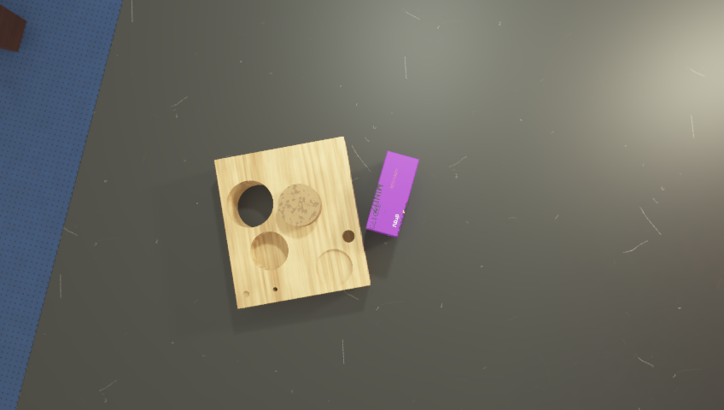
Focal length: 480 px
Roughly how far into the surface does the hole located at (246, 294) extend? 0.3 cm.
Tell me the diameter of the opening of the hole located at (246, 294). 0.7 cm.
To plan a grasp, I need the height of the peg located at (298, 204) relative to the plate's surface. 1.8 cm.
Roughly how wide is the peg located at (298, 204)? 4.5 cm.
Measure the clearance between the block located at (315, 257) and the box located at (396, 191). 0.6 cm.
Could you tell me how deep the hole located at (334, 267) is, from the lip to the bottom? 0.4 cm.
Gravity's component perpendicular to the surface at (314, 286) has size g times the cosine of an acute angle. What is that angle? 0°.
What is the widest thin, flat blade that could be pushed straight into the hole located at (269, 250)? 4.2 cm.
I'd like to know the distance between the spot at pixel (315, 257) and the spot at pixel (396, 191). 11.3 cm.
